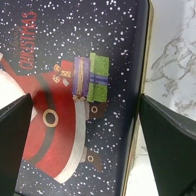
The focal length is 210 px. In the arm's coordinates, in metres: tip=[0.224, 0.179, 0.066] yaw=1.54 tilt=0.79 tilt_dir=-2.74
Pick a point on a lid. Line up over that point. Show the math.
Lid: at (51, 49)
Going straight down, the gripper lands at: (84, 100)
Error right in the image ≈ -0.020 m
Error up in the image ≈ 0.035 m
Image right, in the arm's axes = (cos(yaw), sin(yaw)) = (cos(1.54), sin(1.54)) = (0.031, 1.000)
Image up, in the arm's axes = (-sin(yaw), cos(yaw)) = (-1.000, 0.031)
Move = error right × image right + error up × image up = -0.020 × (0.031, 1.000) + 0.035 × (-1.000, 0.031) = (-0.036, -0.019) m
Target = tip + move = (0.224, 0.179) + (-0.036, -0.019) = (0.188, 0.160) m
Length of the move = √((-0.036)² + (-0.019)²) = 0.041 m
Lined up before moving (within 0.02 m)? 0.041 ≥ 0.02, so no
